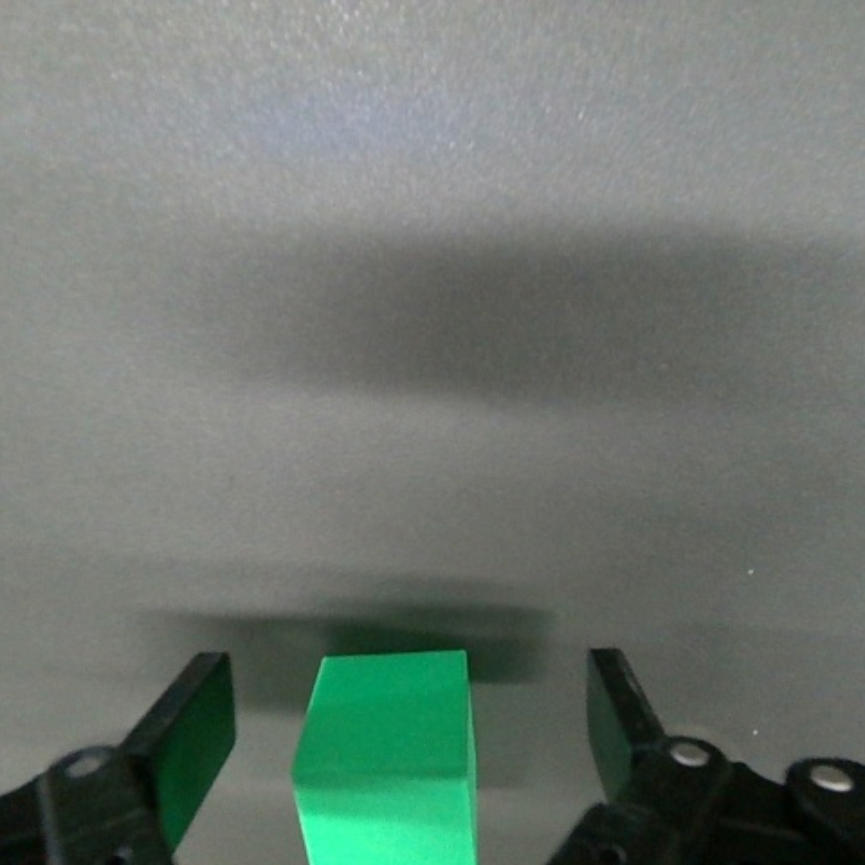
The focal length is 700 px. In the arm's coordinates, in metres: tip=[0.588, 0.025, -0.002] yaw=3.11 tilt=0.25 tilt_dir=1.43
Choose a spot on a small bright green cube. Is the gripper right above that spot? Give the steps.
Small bright green cube: pixel (384, 759)
Spot straight below the gripper: (412, 704)
Offset right in the image ≈ -0.001 m
Offset up in the image ≈ 0.012 m (measured parallel to the ground, though from here the point appears below the landing spot)
Image right, in the arm's axes = (cos(yaw), sin(yaw)) = (cos(3.11), sin(3.11)) = (-1.000, 0.032)
Image up, in the arm's axes = (-sin(yaw), cos(yaw)) = (-0.032, -1.000)
Move = offset right × image right + offset up × image up = -0.001 × (-1.000, 0.032) + 0.012 × (-0.032, -1.000) = (0.001, -0.012) m
Goal = tip + move = (0.588, 0.025) + (0.001, -0.012) = (0.589, 0.013) m
Length of the move = √(0.001² + (-0.012)²) = 0.012 m
Lined up (within 0.02 m)? 0.012 < 0.02, so yes
